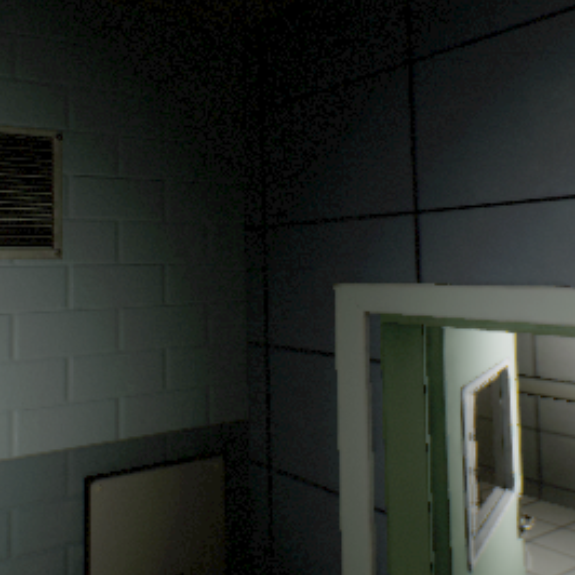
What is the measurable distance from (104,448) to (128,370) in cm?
29

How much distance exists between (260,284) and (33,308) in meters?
0.93

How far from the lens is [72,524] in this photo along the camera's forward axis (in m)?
2.54

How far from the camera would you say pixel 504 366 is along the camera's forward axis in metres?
3.53

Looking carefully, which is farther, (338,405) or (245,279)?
(245,279)

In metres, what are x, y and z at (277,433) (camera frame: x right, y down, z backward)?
(-0.05, 0.56, -2.85)

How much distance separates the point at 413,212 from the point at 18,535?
1.73 meters

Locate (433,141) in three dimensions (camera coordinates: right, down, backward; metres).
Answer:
(0.45, -0.47, -2.16)

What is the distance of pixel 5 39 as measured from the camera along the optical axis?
91.0 inches

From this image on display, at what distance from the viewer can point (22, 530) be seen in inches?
95.5

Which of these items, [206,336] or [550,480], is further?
[550,480]

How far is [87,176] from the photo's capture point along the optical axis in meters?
2.52

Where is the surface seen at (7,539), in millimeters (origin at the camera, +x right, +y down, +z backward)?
(-966, 845, -2395)

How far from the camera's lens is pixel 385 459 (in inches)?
94.4

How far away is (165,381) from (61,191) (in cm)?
85

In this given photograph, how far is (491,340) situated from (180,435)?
150 centimetres

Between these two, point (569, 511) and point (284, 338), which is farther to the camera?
point (569, 511)

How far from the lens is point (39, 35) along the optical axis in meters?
2.39

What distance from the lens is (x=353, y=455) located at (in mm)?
2485

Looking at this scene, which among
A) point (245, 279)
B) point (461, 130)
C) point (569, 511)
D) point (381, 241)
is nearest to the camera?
point (461, 130)

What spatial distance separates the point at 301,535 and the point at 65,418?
100 centimetres

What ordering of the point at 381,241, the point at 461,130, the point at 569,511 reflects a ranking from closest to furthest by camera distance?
the point at 461,130
the point at 381,241
the point at 569,511

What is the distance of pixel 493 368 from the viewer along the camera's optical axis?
329 centimetres
